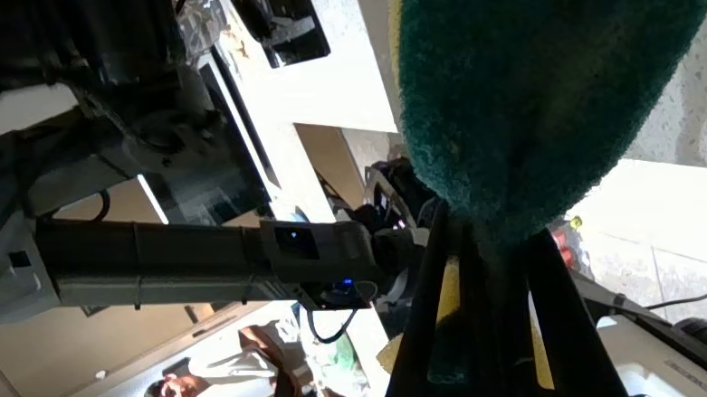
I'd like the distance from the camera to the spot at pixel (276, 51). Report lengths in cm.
The depth is 97.4 cm.
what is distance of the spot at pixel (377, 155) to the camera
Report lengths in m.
That's 3.182 m.
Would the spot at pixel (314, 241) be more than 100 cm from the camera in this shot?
no
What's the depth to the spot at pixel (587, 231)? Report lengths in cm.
That's 178.4 cm.
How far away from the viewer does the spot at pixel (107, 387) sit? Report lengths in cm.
Estimated at 328.6 cm.
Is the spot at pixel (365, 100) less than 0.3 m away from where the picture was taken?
no
